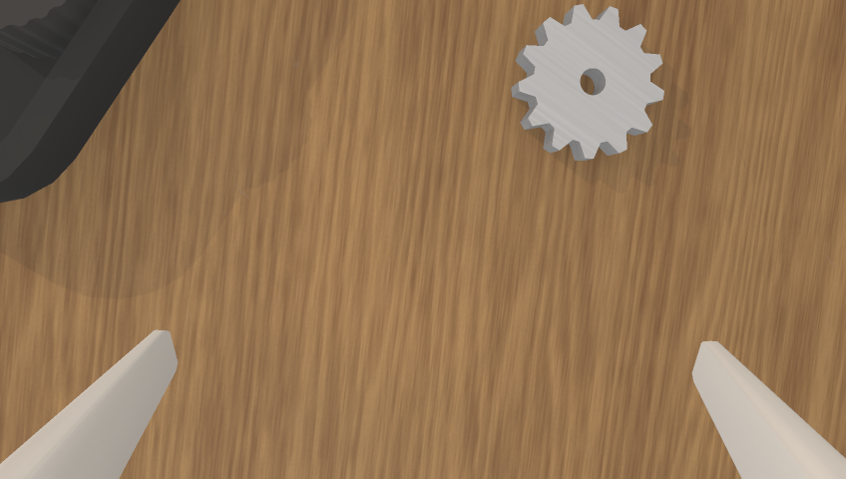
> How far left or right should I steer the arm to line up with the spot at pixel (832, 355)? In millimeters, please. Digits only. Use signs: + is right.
129
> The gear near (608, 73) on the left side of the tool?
no
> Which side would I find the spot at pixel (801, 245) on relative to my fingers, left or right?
right
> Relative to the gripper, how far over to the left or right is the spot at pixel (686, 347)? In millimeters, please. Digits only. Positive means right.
79
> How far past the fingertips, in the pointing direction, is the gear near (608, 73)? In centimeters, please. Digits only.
8.0
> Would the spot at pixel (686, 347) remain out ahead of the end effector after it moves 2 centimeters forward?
yes
